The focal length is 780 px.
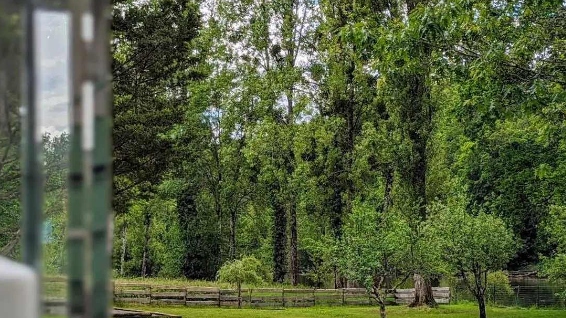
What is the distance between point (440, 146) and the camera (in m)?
18.4

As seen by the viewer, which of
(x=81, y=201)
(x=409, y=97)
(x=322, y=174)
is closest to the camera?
(x=81, y=201)

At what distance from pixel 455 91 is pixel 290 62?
437 inches

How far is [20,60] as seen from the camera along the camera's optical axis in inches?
27.8

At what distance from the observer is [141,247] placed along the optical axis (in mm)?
26664

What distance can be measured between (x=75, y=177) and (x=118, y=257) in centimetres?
2800

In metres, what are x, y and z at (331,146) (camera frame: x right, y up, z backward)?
(1.24, 0.31, -20.24)

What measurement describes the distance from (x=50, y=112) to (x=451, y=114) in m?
10.9

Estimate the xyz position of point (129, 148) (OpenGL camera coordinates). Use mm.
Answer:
(-2476, 169, -12525)

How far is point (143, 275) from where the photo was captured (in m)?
26.1

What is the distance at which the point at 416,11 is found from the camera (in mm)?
7503

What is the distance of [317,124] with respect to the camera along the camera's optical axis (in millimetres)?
20294

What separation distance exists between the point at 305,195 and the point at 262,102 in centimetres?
281

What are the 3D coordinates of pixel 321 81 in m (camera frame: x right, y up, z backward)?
(1.01, 2.03, -20.53)

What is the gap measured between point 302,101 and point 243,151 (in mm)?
2278

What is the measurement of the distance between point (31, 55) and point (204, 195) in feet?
82.3

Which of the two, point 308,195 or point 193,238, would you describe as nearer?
point 308,195

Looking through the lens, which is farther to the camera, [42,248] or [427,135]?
[427,135]

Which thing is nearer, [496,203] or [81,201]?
[81,201]

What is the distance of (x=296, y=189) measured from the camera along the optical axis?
21.7m

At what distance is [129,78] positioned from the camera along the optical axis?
40.6ft

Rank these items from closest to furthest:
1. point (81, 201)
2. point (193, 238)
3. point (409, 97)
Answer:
point (81, 201), point (409, 97), point (193, 238)

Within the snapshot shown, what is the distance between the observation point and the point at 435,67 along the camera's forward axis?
8.20 metres
